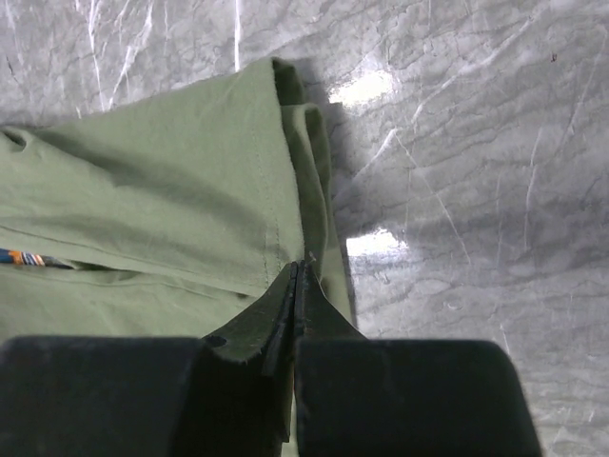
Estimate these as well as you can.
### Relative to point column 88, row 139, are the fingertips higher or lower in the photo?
lower

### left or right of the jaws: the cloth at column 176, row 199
left

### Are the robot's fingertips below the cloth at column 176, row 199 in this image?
yes

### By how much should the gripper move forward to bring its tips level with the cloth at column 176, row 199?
6.6 cm

